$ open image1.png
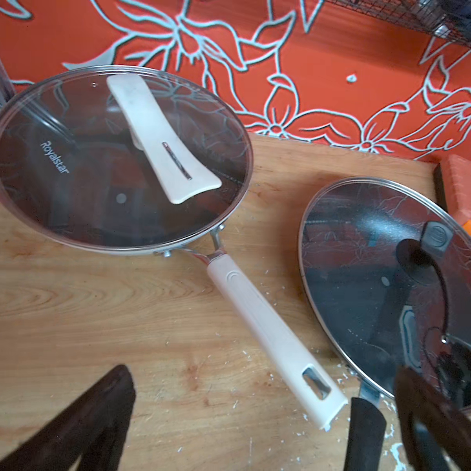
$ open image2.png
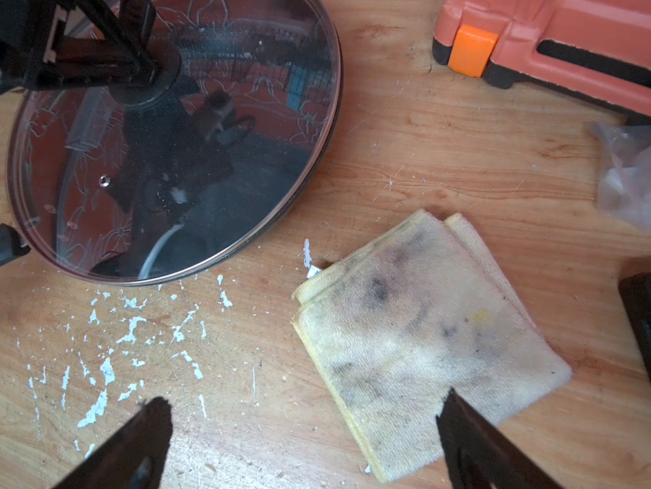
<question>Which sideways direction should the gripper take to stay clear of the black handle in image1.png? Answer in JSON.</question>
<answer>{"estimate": "left"}</answer>
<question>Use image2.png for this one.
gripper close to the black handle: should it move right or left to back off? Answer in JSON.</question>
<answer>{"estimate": "right"}</answer>
